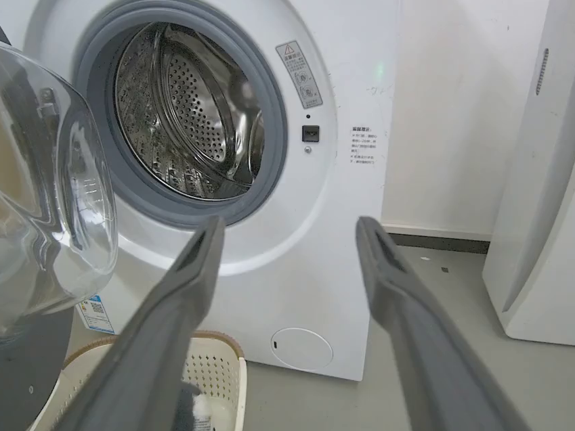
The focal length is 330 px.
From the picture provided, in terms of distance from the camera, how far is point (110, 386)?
57 millimetres

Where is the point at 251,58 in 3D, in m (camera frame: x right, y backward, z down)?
(-0.044, -0.401, -0.193)

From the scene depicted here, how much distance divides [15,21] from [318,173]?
0.474m

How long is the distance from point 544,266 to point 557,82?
31.9 cm

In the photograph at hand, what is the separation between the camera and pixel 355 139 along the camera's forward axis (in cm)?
40.3

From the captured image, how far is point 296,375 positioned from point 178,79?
743mm

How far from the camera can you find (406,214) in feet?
3.241

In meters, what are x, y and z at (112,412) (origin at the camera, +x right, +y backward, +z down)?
(-0.029, -0.054, 0.032)

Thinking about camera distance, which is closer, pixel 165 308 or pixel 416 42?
pixel 165 308

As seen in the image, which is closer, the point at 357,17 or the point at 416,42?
the point at 357,17

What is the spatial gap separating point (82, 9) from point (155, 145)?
1.310 ft

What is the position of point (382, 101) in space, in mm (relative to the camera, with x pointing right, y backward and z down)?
(108, -377, -130)

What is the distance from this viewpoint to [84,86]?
475mm

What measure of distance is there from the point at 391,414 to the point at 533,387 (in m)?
0.282

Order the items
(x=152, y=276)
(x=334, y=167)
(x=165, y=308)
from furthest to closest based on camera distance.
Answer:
(x=152, y=276) > (x=334, y=167) > (x=165, y=308)

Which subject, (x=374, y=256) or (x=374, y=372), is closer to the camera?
(x=374, y=256)

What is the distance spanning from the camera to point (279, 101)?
0.423 m

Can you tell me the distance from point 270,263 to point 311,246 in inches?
2.99

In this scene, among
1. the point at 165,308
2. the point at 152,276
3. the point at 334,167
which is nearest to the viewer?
the point at 165,308

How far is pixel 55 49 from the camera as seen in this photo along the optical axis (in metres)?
0.461

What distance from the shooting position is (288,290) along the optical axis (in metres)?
0.544

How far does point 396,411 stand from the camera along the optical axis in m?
0.589

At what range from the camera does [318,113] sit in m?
0.418
